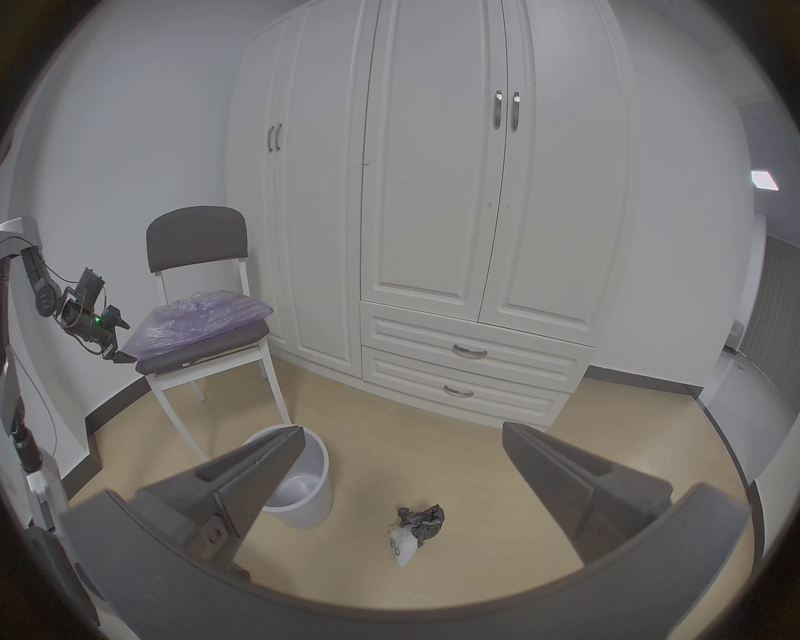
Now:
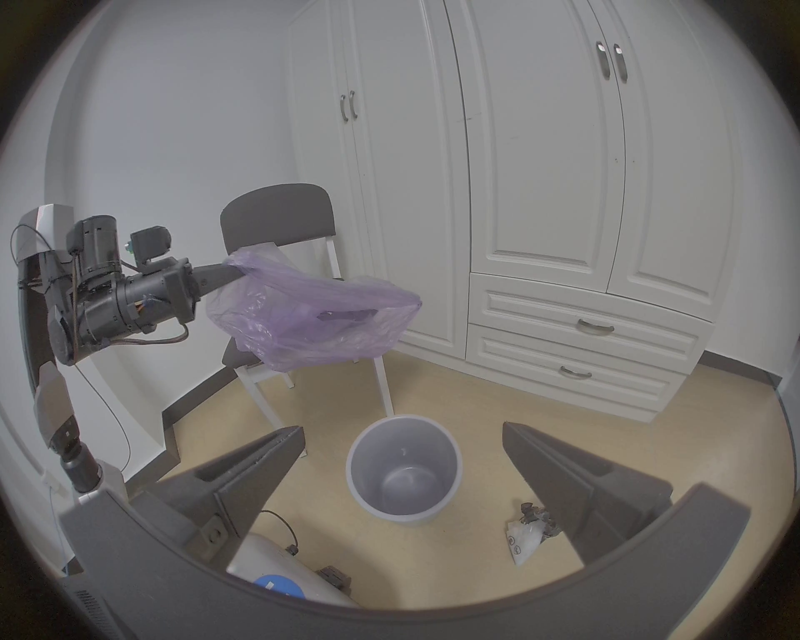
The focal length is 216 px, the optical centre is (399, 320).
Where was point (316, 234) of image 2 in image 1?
[230, 255]
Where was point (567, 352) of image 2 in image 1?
[448, 373]
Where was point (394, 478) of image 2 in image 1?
[288, 486]
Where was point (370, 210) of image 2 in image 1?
[281, 236]
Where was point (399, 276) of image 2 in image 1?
[303, 300]
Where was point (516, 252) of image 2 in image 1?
[398, 285]
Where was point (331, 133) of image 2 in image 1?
[258, 160]
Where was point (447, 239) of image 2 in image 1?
[342, 269]
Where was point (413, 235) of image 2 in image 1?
[315, 263]
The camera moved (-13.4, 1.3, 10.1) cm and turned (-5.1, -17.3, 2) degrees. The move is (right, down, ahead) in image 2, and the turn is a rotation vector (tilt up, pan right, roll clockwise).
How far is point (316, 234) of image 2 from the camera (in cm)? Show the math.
Match in image 1: (230, 255)
Lens distortion: too large to triangulate
Depth by eye ≈ 70.3 cm
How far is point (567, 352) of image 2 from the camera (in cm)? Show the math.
Match in image 1: (448, 373)
Lens distortion: too large to triangulate
Depth by eye ≈ 57.4 cm
